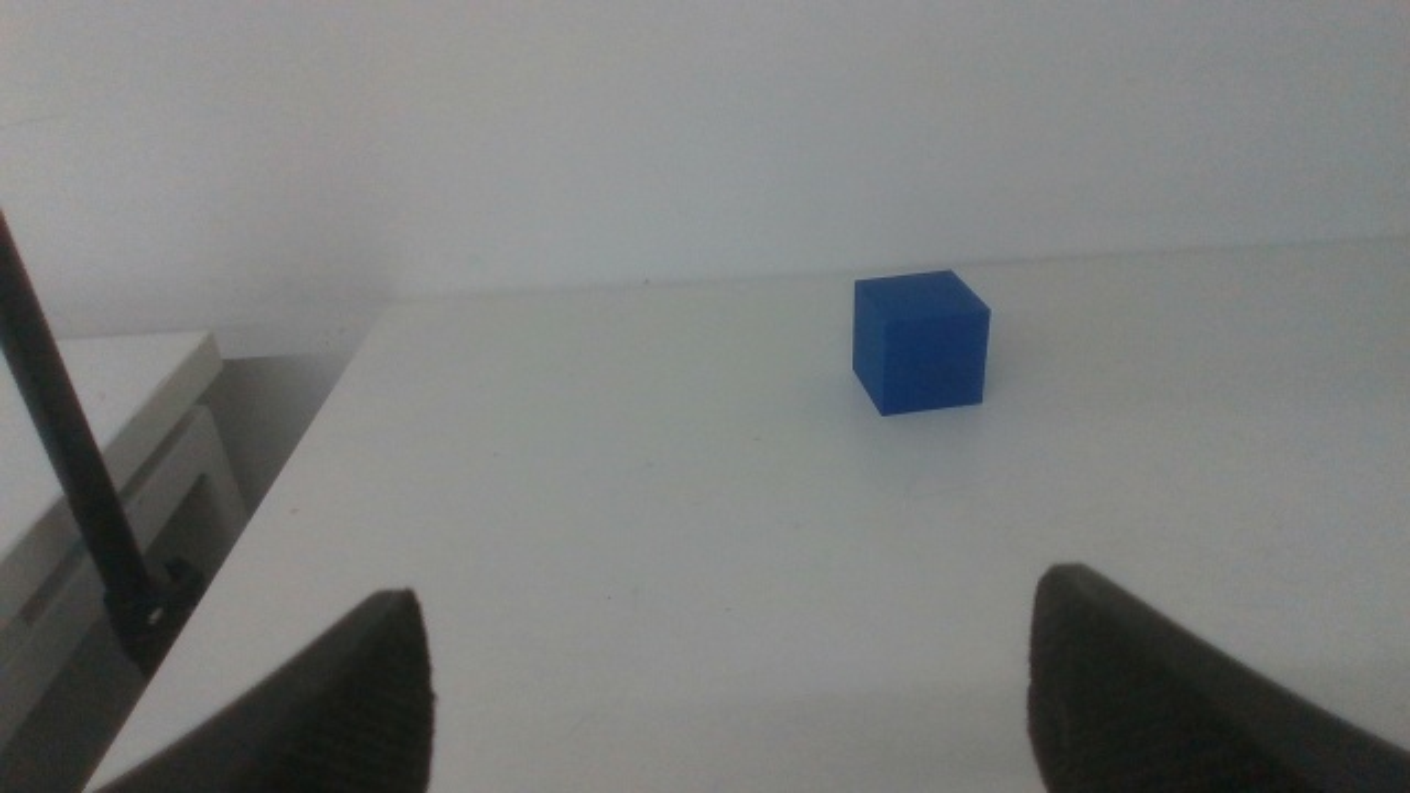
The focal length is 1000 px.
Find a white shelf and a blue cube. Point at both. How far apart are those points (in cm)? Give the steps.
White shelf: pixel (133, 419), depth ≈ 53.5 cm
Blue cube: pixel (919, 340), depth ≈ 46.5 cm
Offset across the image ≈ 40.7 cm
Depth offset = 53.5 − 46.5 = 7.0 cm
Distance = √(offset across the image² + depth offset²) = √(40.7² + 7.0²) = 41.3 cm
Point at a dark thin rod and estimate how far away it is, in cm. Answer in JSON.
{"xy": [78, 472], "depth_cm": 45.0}
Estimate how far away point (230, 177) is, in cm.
58.8
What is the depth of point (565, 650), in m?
0.353
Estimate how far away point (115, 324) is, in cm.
63.3
